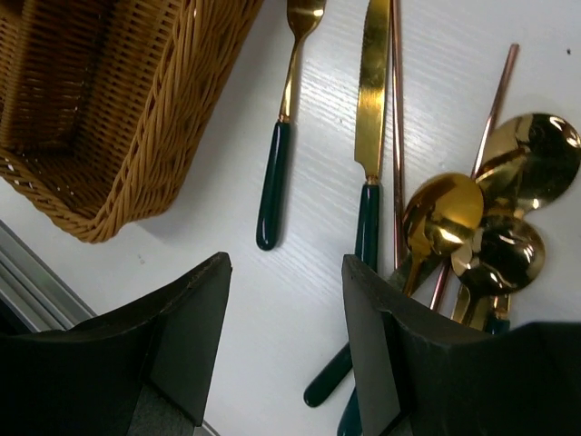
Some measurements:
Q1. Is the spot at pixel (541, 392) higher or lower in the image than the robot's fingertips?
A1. The spot at pixel (541, 392) is lower in the image.

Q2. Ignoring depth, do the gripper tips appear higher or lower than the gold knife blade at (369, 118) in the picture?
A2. In the picture, the gripper tips appear lower than the gold knife blade at (369, 118).

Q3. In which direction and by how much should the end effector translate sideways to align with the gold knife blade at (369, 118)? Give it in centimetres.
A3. Roughly 4.6 cm right.

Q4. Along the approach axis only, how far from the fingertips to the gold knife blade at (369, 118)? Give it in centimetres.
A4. Still 9.1 cm.

